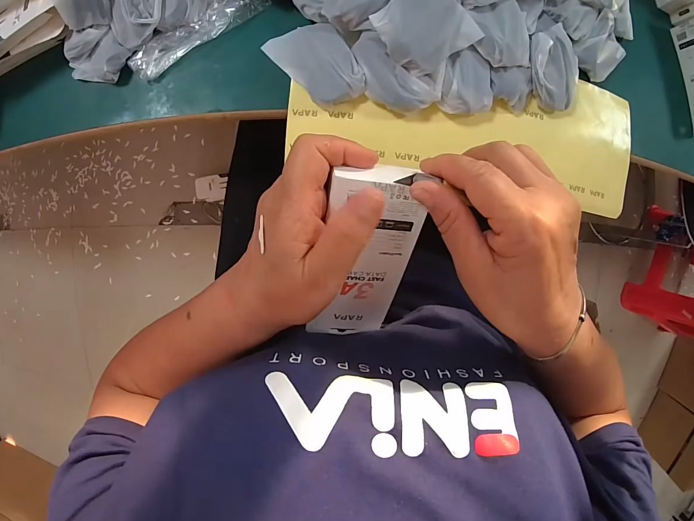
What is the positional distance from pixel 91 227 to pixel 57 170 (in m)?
0.28

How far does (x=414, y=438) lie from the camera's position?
17.6 cm

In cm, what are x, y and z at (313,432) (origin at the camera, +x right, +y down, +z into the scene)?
(-1.6, 8.8, 17.1)

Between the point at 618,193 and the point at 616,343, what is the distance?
124.5 centimetres

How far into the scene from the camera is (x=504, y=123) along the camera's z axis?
10.27 inches

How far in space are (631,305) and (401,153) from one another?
1.36 m

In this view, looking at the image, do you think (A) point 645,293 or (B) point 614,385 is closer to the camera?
(B) point 614,385

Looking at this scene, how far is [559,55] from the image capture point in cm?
22.2

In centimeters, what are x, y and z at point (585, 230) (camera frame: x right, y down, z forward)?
(83.4, -10.8, 107.2)

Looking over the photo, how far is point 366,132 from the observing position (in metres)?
0.26

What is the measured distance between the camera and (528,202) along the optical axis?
16.5 centimetres

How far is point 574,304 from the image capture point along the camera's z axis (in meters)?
0.20

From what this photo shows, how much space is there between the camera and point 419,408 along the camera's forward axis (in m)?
0.19

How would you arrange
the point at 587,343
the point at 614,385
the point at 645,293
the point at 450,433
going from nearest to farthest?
the point at 450,433
the point at 587,343
the point at 614,385
the point at 645,293

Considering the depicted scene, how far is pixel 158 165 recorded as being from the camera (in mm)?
972

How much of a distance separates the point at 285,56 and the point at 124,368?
290 mm

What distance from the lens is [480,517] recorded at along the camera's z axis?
5.61 inches

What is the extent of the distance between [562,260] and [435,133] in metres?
0.14

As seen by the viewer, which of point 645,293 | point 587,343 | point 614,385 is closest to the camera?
point 587,343

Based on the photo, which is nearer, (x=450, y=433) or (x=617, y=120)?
(x=450, y=433)

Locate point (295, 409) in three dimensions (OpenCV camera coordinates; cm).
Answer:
(-2.6, 7.9, 18.0)

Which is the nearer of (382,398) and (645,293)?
(382,398)

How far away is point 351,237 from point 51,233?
1.34 meters
